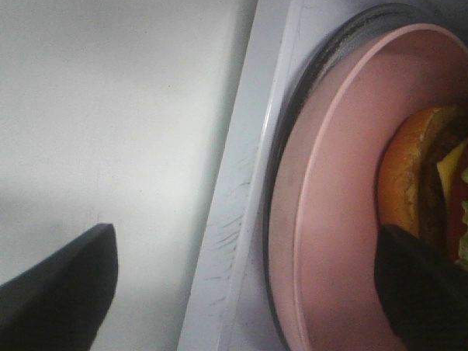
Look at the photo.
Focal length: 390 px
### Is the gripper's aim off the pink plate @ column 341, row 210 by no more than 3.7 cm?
nope

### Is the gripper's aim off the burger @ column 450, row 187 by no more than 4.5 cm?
nope

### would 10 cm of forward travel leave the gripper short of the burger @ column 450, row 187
nope

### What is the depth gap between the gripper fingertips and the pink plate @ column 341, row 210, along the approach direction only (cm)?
roughly 9.0 cm

